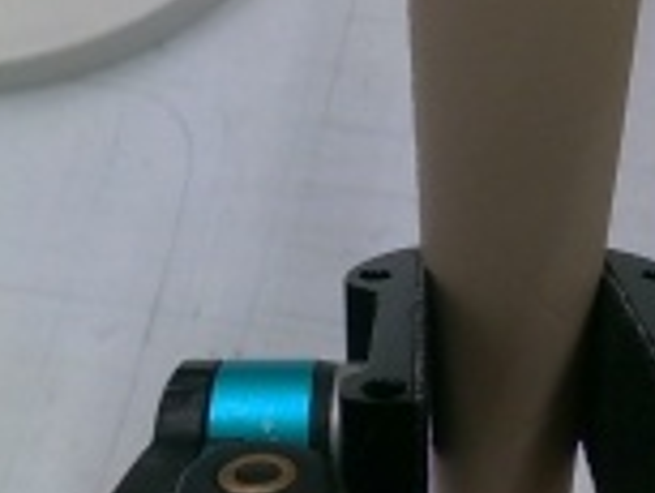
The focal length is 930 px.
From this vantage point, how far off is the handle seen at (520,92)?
Its depth is about 7.8 cm.

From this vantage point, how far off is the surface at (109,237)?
Its depth is about 26.5 cm.

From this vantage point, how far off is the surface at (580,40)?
Its depth is about 7.5 cm.

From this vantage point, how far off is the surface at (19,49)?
Its depth is about 28.1 cm.

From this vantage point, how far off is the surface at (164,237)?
Its depth is about 26.3 cm.

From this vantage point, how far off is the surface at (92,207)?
Its depth is about 27.0 cm.

